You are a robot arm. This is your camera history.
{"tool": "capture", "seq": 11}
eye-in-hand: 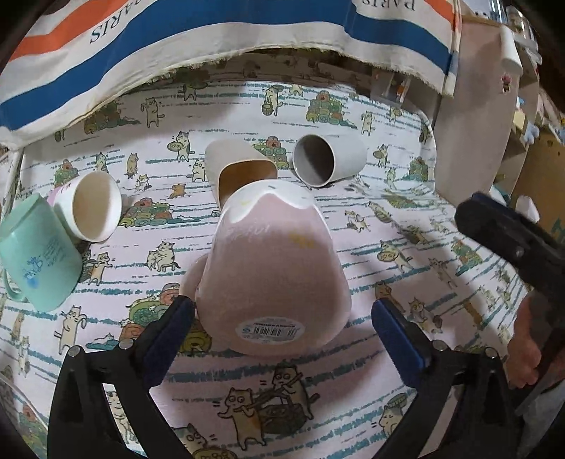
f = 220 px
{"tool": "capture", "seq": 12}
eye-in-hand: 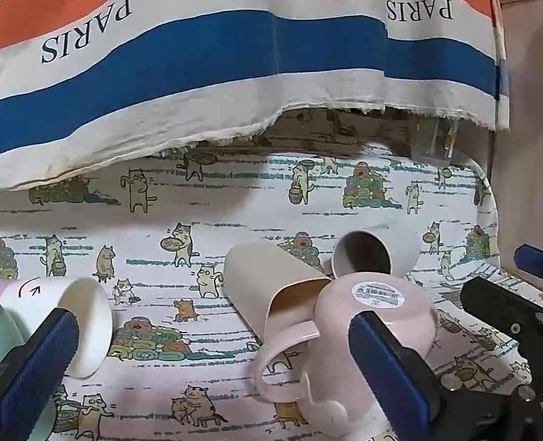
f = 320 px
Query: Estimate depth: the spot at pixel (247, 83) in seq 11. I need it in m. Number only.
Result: 0.273
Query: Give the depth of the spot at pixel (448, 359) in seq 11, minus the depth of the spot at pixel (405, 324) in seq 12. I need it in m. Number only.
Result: -0.107
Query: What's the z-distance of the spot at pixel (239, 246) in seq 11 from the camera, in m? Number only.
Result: 0.099
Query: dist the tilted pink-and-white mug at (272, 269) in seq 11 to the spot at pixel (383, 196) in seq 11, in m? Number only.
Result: 0.315
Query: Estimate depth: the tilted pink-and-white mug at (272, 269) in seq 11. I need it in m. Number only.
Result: 0.094
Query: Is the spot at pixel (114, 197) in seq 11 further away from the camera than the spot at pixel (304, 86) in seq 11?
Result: No
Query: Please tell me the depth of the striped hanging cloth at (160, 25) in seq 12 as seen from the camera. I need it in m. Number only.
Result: 0.218
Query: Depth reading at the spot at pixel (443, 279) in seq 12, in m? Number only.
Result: 0.463
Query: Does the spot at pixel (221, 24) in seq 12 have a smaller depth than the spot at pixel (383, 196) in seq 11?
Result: Yes
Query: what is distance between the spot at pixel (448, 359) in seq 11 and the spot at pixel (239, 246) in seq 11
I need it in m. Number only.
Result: 0.101
